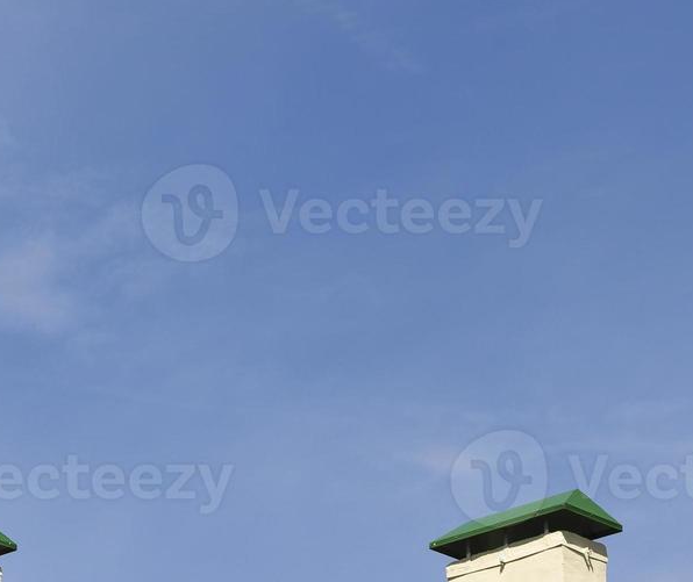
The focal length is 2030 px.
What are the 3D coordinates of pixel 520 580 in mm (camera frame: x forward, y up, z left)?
(20820, -2965, -1780)

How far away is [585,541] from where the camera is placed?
21.0 metres

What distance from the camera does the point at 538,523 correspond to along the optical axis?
20943 mm

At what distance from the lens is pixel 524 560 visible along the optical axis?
2086cm

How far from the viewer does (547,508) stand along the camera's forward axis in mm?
20860

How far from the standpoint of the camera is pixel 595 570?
21.0 meters

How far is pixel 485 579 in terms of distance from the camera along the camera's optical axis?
69.3ft

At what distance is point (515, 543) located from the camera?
69.1ft

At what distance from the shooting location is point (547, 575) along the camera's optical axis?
20639 mm

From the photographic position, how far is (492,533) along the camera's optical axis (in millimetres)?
21240
